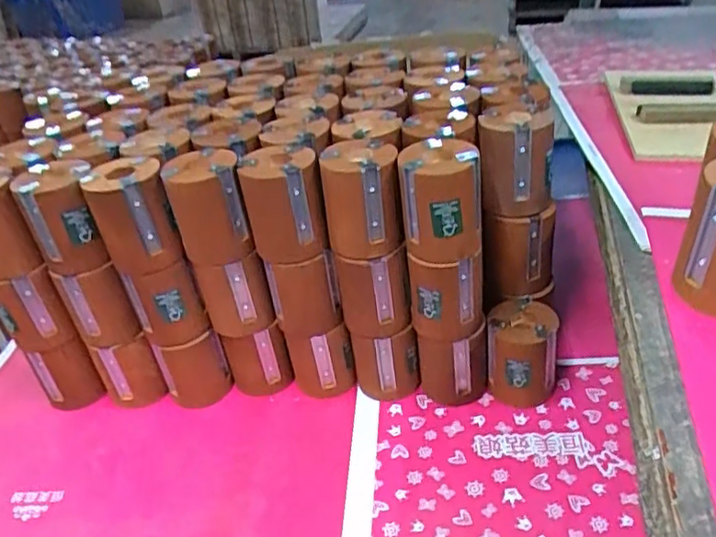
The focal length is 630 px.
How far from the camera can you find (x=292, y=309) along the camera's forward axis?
2.343 ft

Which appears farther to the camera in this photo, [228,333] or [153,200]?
[228,333]

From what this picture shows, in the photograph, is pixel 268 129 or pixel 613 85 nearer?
pixel 268 129

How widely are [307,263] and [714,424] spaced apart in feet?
1.344

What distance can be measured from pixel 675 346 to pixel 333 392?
42.6cm

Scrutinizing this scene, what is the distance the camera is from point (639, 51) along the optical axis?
1.018m

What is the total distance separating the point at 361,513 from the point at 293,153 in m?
0.369

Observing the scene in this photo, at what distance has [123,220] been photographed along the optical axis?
0.656 meters

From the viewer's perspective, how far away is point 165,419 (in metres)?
0.778

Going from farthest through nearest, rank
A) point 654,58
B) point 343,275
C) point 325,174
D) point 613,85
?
point 654,58
point 613,85
point 343,275
point 325,174

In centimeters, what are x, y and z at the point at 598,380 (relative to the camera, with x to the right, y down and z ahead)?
(29.0, 13.4, 74.9)

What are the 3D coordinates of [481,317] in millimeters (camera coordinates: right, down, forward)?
(138, 55, 704)

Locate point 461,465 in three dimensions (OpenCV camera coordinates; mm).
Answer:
(112, 211, 674)

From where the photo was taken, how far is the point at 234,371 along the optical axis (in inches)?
30.66

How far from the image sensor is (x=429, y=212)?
0.617 metres

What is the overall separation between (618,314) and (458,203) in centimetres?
17.9

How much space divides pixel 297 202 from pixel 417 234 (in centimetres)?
12.5

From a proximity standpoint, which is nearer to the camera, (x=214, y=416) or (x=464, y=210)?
(x=464, y=210)

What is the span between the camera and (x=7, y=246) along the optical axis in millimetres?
698

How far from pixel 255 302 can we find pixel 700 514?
497 mm

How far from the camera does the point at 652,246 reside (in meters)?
0.558

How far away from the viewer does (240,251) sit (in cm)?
68.2

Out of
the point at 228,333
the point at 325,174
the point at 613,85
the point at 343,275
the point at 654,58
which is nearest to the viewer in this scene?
the point at 325,174
